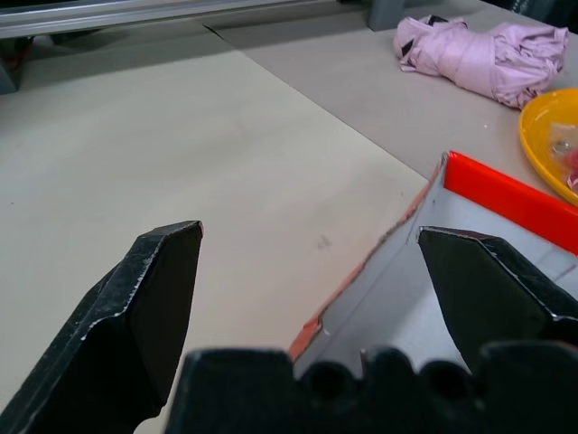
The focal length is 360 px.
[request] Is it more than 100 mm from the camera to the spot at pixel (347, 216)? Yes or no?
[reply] Yes.
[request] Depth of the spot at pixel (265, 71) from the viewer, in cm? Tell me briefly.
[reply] The depth of the spot at pixel (265, 71) is 39.2 cm.
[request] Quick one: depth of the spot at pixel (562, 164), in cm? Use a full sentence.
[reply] Measured from the camera, the spot at pixel (562, 164) is 28.8 cm away.
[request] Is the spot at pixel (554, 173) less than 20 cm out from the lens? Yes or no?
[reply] No.
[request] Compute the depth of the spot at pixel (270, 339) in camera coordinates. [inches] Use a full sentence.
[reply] Relative to the camera, the spot at pixel (270, 339) sits at a depth of 7.9 in.
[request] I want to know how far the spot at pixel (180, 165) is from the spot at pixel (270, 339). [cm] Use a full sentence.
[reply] As the crow flies, the spot at pixel (180, 165) to the spot at pixel (270, 339) is 16.0 cm.
